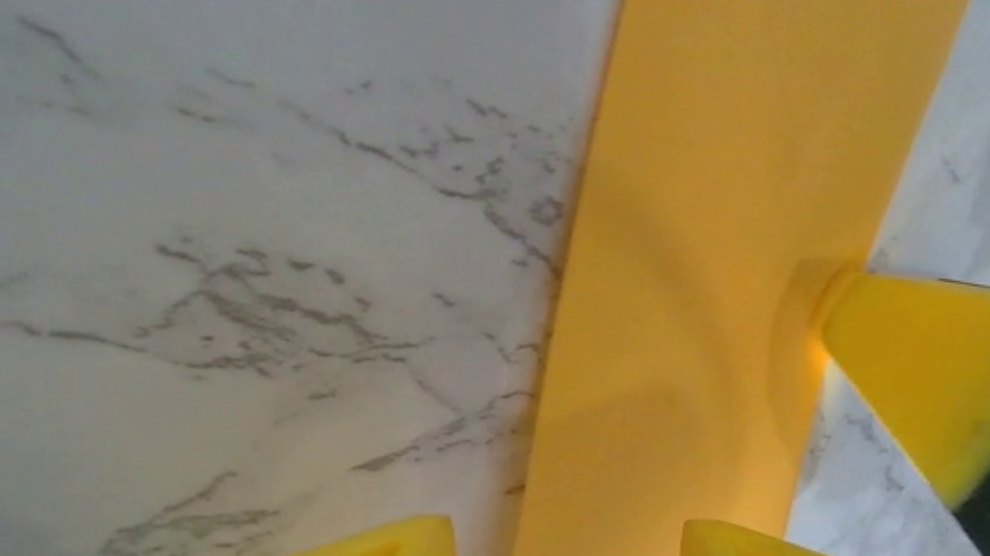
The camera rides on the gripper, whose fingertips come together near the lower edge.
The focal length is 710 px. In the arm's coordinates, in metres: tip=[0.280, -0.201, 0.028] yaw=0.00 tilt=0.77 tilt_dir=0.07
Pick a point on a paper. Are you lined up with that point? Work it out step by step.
Paper: pixel (784, 37)
Where the gripper would land if it went straight down: (486, 490)
Gap right in the image ≈ 0.063 m
Gap up in the image ≈ 0.061 m
Image right, in the arm's axes = (cos(yaw), sin(yaw)) = (cos(0.00), sin(0.00)) = (1.000, 0.000)
Image up, in the arm's axes = (-sin(yaw), cos(yaw)) = (0.000, 1.000)
Move = gap right × image right + gap up × image up = 0.063 × (1.000, 0.000) + 0.061 × (0.000, 1.000) = (0.063, 0.061) m
Goal = tip + move = (0.280, -0.201) + (0.063, 0.061) = (0.343, -0.140) m
Length of the move = √(0.063² + 0.061²) = 0.088 m
Lined up (within 0.02 m)? 0.088 ≥ 0.02, so no
